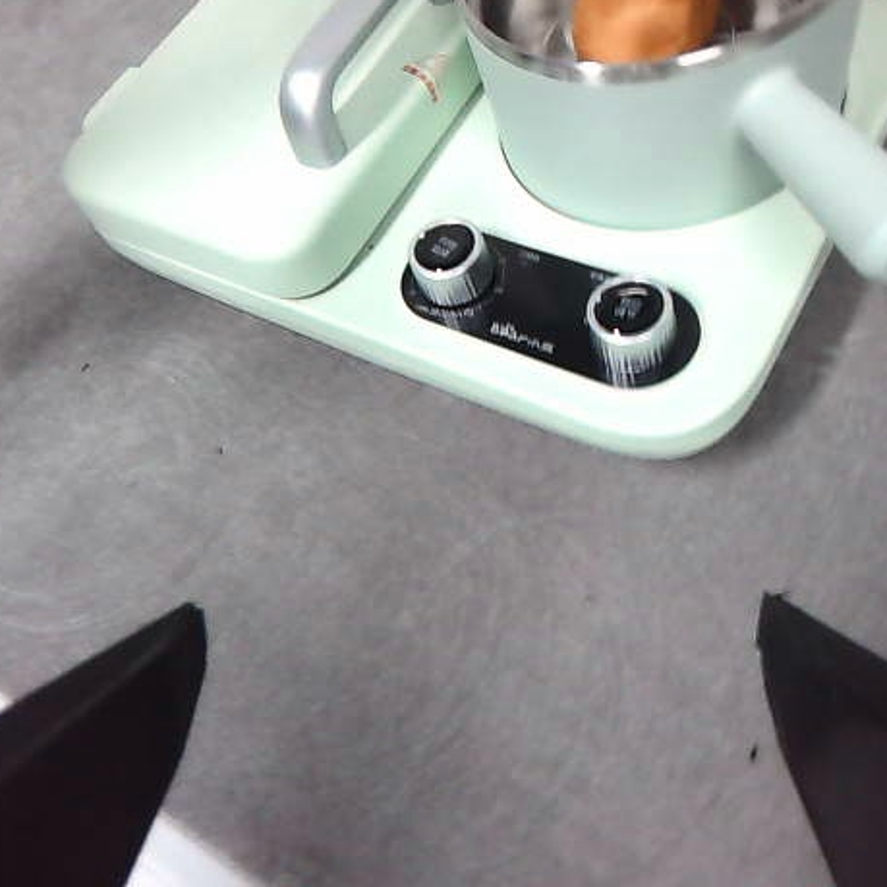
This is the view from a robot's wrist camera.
What about the orange-brown potato at (644, 8), within 40 cm of the jaw tips?
=> Yes
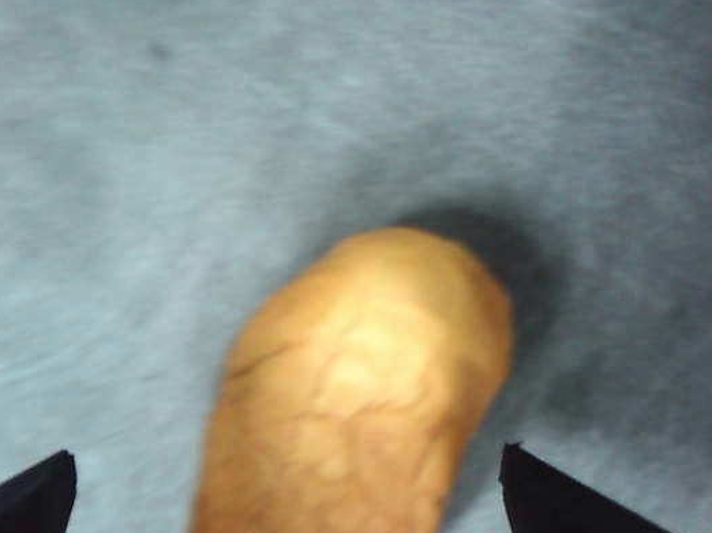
What about the potato at (366, 371), within 6.5 cm of the jaw tips?
=> Yes
